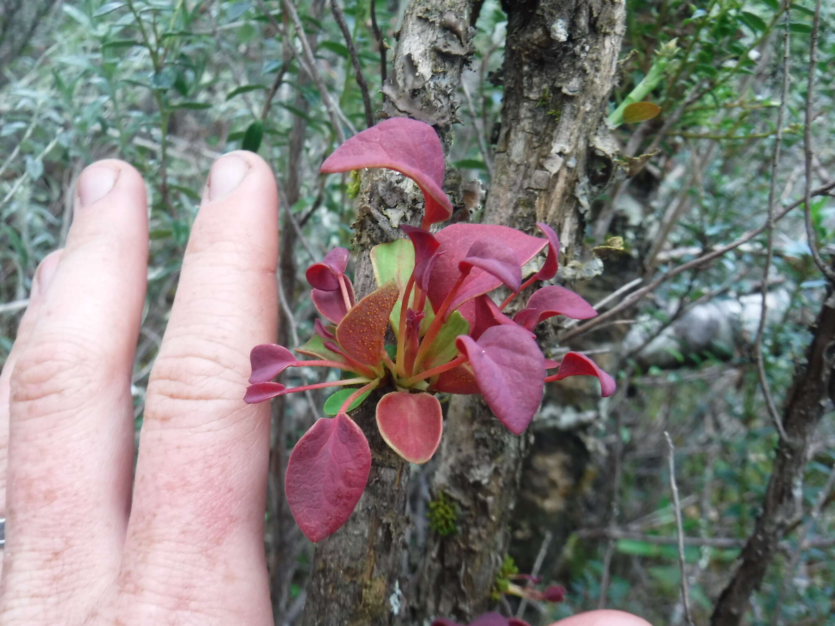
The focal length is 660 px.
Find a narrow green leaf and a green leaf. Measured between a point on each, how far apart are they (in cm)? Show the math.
Narrow green leaf: pixel (447, 340), depth: about 13.6 cm
Green leaf: pixel (398, 272), depth: about 13.9 cm
Gap across the image: about 1.7 cm
Depth gap = 13.9 - 13.6 = 0.3 cm
Distance = sqrt(gap across the image^2 + depth gap^2) = sqrt(1.7^2 + 0.3^2) = 1.7 cm
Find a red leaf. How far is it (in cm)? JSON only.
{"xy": [401, 158], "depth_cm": 12.1}
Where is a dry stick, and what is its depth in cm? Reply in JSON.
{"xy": [771, 247], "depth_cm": 17.5}
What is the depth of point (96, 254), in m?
0.203
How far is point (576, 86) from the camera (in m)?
0.153
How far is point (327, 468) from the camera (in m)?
0.123
